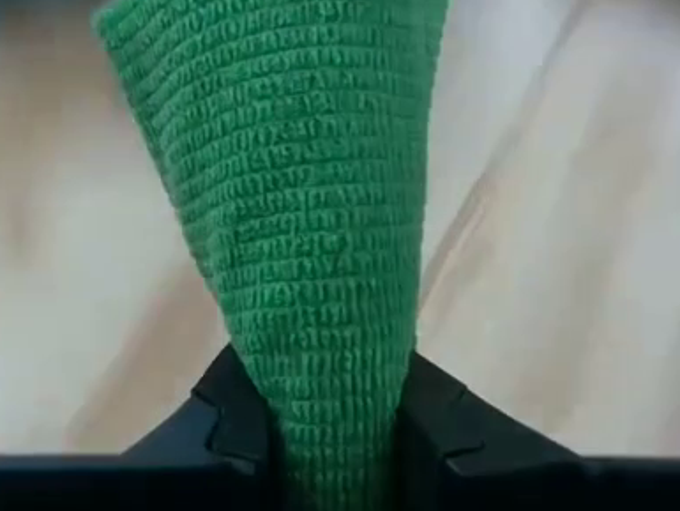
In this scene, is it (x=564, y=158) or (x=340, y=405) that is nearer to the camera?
(x=340, y=405)

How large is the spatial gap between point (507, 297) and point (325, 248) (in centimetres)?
27.7

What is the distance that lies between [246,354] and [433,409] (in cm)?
2.9

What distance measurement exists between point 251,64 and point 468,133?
1.022 ft

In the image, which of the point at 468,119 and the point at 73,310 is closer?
the point at 73,310

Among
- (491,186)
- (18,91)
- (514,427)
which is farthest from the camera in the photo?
(491,186)

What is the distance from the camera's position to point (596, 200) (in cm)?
38.1

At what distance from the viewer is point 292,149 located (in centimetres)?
8.0

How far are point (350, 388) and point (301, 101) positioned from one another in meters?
0.040

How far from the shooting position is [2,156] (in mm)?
285

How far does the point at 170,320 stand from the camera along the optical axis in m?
0.283

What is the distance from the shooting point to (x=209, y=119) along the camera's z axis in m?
0.082

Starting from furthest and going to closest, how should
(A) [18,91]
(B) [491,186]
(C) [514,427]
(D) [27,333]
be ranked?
(B) [491,186] > (A) [18,91] > (D) [27,333] > (C) [514,427]

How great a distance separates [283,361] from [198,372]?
8.35 inches

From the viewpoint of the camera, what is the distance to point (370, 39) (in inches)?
3.31

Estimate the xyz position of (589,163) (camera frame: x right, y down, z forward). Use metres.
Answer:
(0.158, -0.059, 0.389)

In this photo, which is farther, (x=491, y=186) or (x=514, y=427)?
(x=491, y=186)

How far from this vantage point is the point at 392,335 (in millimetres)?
86

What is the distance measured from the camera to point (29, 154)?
0.949 feet

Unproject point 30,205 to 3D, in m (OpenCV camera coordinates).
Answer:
(-0.162, -0.026, 0.281)

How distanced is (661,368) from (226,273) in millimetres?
339

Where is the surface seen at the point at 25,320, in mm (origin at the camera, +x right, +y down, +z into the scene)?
(-154, 32, 262)

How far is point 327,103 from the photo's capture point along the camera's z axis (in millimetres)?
81
